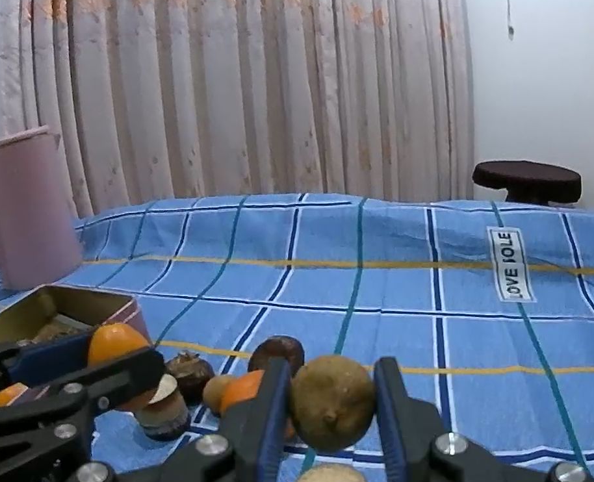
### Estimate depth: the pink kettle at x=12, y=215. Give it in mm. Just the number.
446

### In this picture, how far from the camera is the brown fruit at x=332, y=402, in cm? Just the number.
10.2

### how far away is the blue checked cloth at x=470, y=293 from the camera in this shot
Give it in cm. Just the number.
34.3

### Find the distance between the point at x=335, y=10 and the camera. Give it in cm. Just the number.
150.7

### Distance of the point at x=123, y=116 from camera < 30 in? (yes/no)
No

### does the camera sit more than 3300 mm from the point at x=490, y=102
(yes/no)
No

